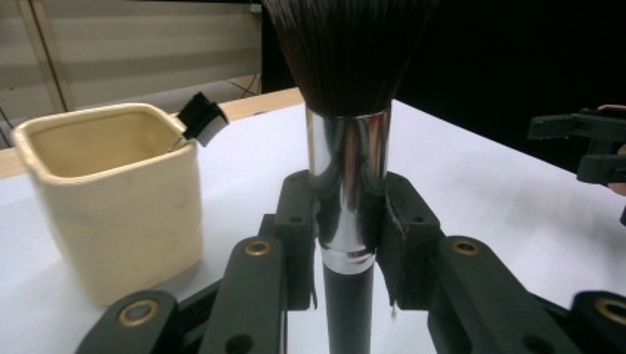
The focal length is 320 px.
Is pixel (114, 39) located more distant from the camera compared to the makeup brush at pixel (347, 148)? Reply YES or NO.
YES.
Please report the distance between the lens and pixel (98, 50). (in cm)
124.1
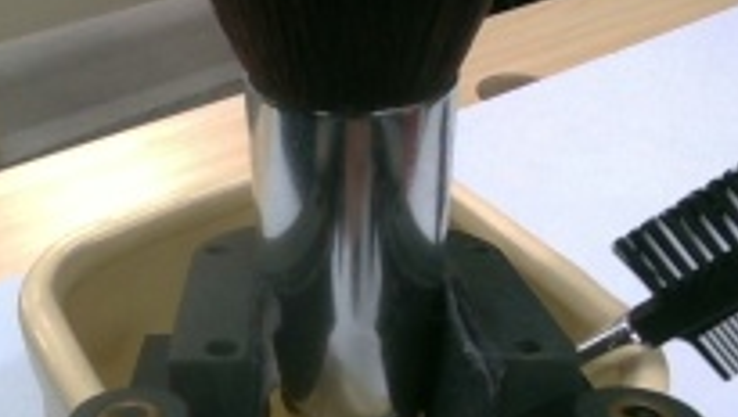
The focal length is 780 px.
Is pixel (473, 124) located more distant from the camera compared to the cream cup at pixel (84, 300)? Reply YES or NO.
YES.
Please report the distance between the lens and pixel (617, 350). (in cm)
10.0
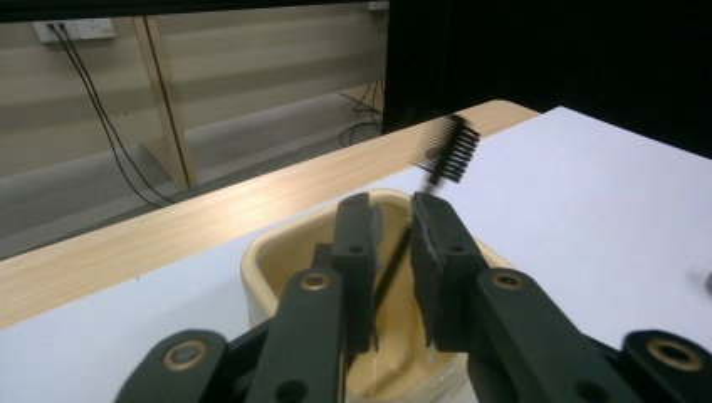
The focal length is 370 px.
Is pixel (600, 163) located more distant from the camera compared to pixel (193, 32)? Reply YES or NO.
NO.
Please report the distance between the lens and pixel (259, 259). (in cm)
12.8
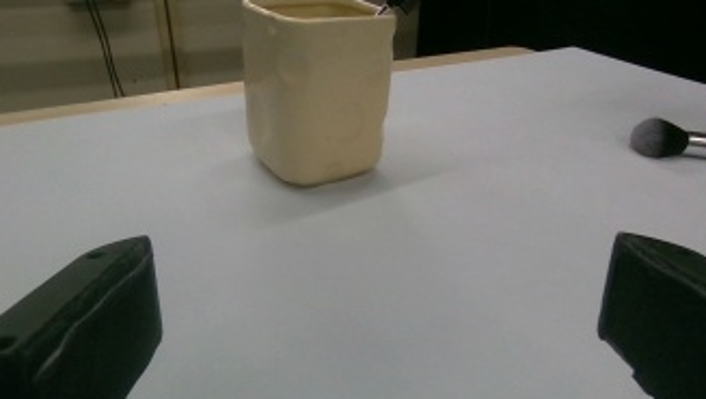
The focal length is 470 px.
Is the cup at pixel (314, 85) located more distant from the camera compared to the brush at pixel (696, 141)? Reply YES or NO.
NO.
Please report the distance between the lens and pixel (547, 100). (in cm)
51.0
